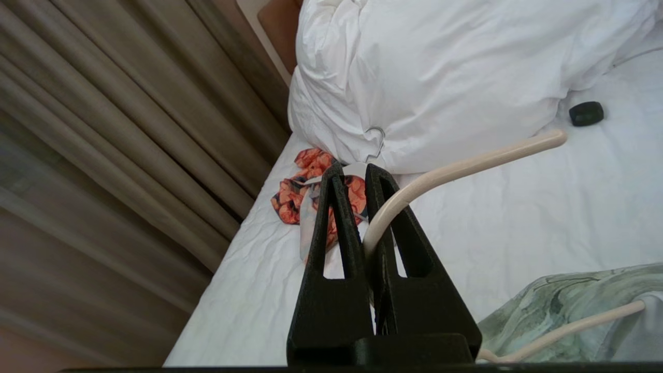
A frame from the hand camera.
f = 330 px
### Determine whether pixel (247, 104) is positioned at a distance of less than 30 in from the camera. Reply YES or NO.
NO

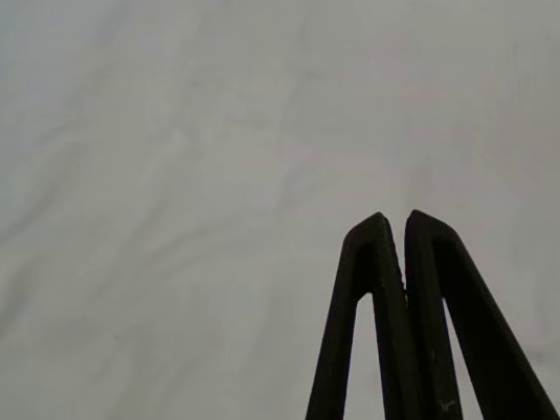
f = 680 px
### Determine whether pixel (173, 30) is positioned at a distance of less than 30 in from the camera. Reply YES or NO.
YES

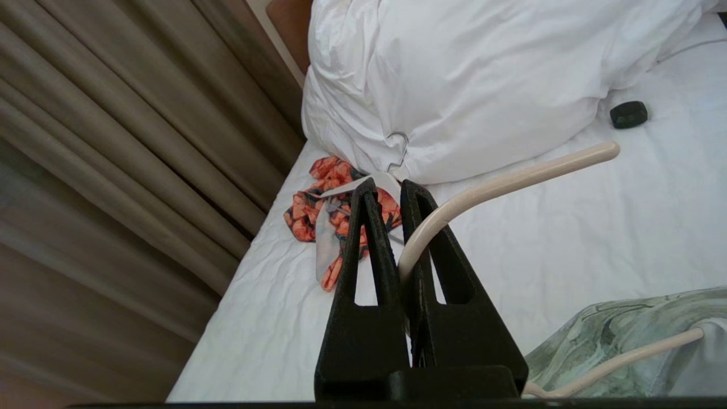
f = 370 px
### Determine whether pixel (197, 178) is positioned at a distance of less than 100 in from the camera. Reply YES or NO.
YES

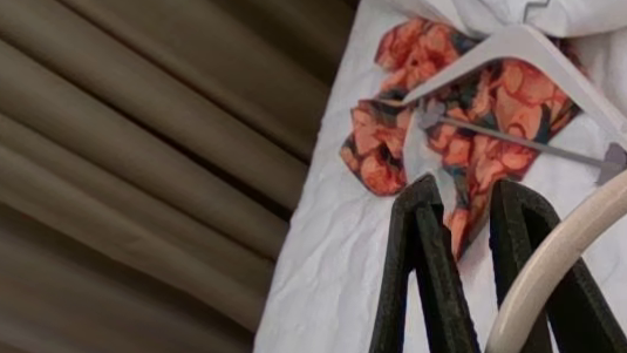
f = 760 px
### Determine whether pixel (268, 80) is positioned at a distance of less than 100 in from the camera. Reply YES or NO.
YES

